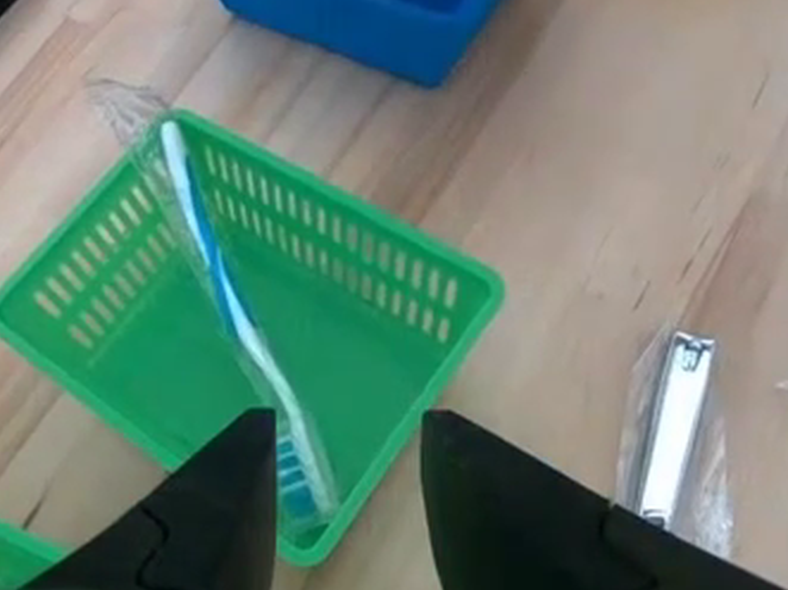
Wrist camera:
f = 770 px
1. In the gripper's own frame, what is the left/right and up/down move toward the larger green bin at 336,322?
Right: 1.1 cm, down: 5.4 cm.
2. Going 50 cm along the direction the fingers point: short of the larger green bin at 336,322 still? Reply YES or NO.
NO.
